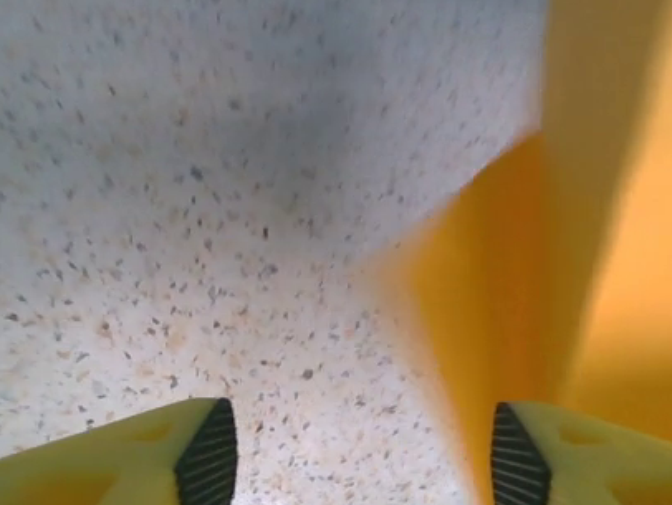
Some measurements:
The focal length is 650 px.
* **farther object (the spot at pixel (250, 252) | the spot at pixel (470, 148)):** spot at pixel (470, 148)
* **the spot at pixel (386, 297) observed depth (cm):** 23.7
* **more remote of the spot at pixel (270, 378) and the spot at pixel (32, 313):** spot at pixel (270, 378)
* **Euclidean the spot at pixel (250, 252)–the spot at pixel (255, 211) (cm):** 1.3
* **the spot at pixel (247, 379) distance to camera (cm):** 20.3
